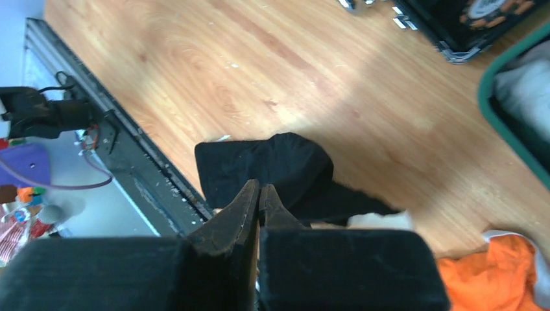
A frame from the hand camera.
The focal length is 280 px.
> Is point x=373, y=54 or is point x=549, y=157 the farther one from the camera?
It would be point x=373, y=54.
> the depth at point x=200, y=234? [cm]
That's 8.0 cm.
> How far is point x=187, y=222 from where the picture was taken? [cm]
Approximately 49.8 cm.
> Looking at this photo, what's the depth of point x=248, y=199? [cm]
11.4 cm from the camera.
> How far away from the viewer does point x=17, y=99 sit? [cm]
It's 46.8 cm away.
> Depth of point x=452, y=134 from the viewer? [cm]
Looks like 26.2 cm.
